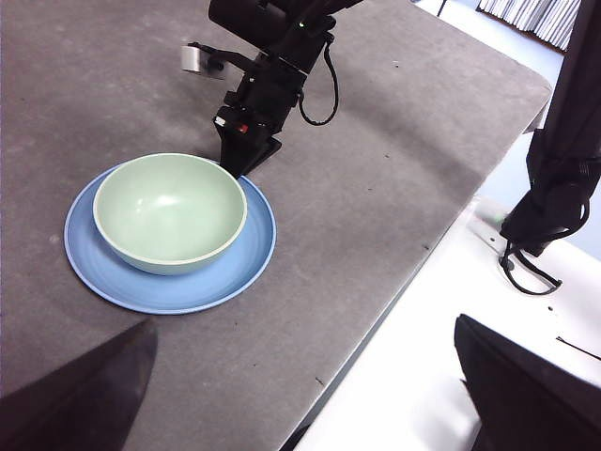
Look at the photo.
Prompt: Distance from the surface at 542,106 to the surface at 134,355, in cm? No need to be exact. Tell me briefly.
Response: About 90 cm, straight-line.

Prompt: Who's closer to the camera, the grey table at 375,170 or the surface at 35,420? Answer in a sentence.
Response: That would be the surface at 35,420.

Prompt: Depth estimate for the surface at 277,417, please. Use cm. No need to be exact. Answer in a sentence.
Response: I'd say 36 cm.

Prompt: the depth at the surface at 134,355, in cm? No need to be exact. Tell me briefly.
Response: Somewhere near 11 cm.

